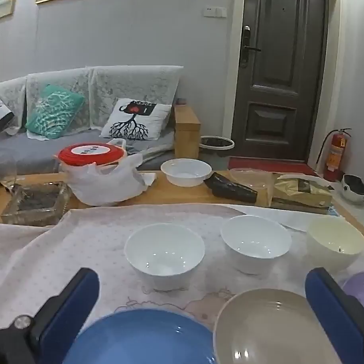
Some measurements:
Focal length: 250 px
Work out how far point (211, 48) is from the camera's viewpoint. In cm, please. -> 162.9 centimetres
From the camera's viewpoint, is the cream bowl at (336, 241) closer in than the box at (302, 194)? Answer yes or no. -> Yes
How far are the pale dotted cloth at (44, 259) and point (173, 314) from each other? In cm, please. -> 25.9 centimetres
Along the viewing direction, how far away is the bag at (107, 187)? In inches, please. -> 20.1 inches
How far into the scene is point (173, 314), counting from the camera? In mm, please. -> 273 millimetres
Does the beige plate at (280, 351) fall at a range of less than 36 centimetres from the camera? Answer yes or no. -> Yes
